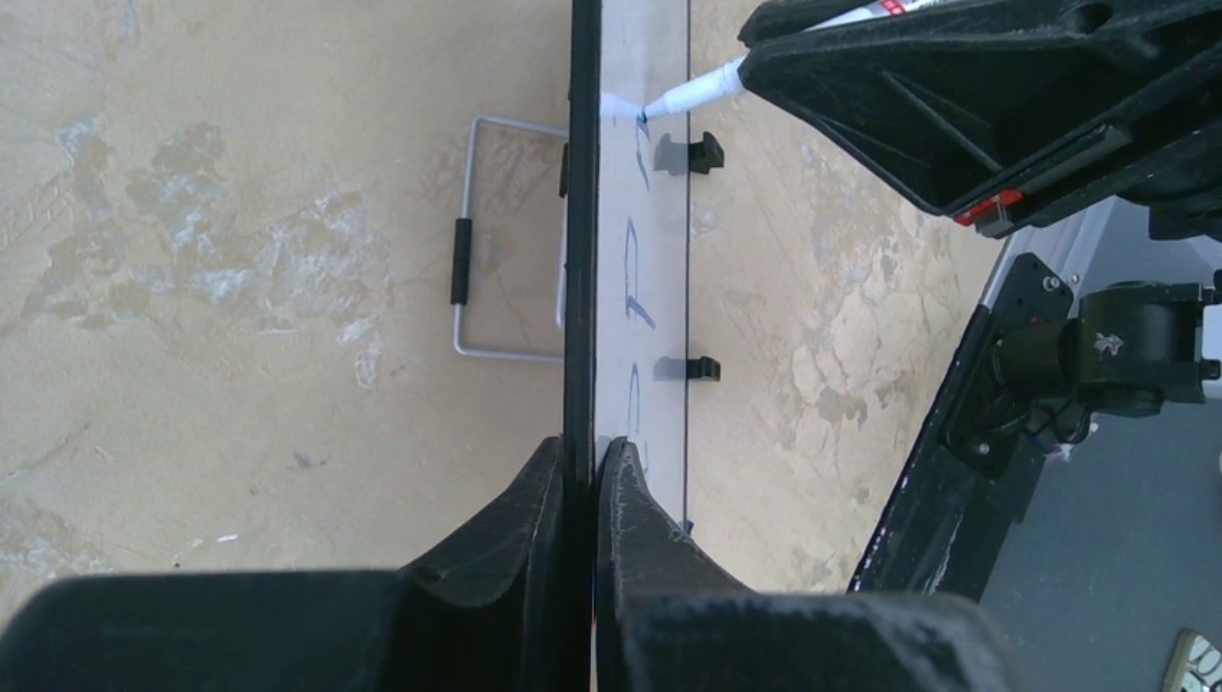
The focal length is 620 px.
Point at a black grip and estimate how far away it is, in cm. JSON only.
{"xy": [460, 273], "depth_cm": 37.7}
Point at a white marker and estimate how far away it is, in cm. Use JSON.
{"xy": [719, 85], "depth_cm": 18.2}
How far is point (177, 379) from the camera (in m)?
0.326
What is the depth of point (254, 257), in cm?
34.3
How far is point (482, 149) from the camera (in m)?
0.393
